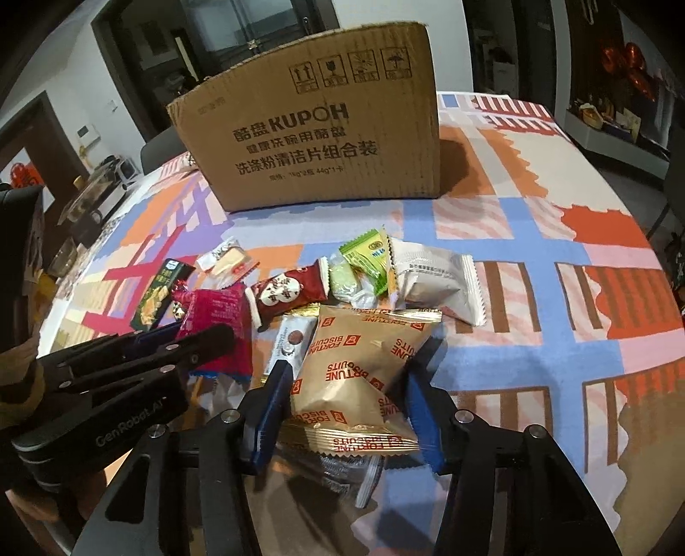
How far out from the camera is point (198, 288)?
0.707ft

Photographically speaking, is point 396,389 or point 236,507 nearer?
point 236,507

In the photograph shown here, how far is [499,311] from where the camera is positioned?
0.139 metres

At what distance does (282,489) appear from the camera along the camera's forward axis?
11.0cm

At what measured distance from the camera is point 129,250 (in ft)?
1.082

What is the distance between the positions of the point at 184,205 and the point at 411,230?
1.175ft

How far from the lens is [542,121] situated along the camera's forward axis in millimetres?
290

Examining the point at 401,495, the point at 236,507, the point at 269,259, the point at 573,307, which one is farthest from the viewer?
the point at 269,259

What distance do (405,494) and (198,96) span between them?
30.9cm

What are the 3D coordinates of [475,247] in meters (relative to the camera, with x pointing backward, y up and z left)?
(-0.170, 0.033, -0.092)

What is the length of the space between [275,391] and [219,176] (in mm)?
234

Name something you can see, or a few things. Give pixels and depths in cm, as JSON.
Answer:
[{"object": "patterned worktop", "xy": [535, 300], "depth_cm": 13.6}, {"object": "brown cardboard box", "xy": [317, 128], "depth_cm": 17.2}]

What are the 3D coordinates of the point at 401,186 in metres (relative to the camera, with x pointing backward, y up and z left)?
(-0.205, 0.091, -0.046)

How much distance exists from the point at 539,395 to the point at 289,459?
0.454 ft

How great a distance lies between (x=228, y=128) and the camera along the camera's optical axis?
179 mm

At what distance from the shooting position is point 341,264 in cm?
17.3

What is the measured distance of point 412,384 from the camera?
0.315 feet

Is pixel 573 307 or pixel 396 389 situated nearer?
pixel 396 389
